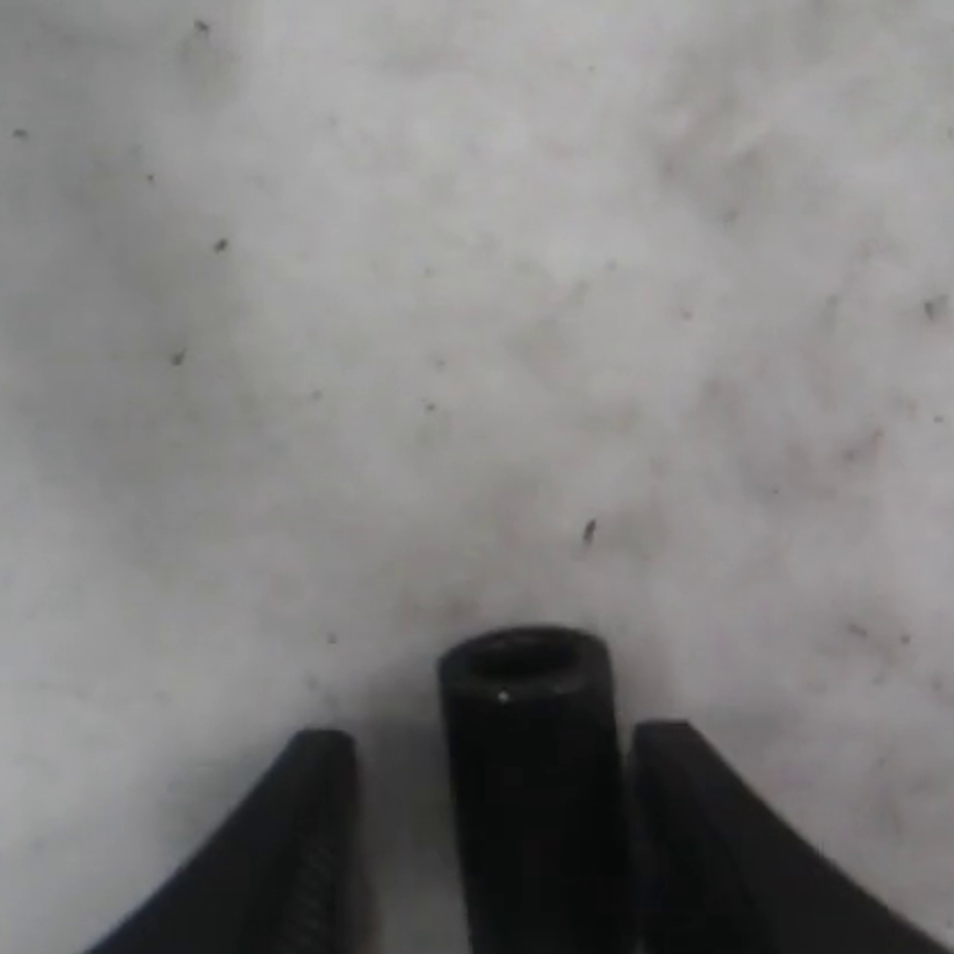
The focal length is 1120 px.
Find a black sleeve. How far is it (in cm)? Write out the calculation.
Location: (535, 811)
Edge pixels: (456, 825), (626, 807)
Size in pixels = √((626 − 456)² + (825 − 807)²) = 171 px
Real size ≈ 1.7 cm
Distance = focal length × real size ÷ size in pixels = 1120 × 1.7 ÷ 171 = 11.1 cm
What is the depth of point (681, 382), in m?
0.12
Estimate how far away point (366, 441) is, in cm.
11.4
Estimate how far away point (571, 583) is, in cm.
11.9
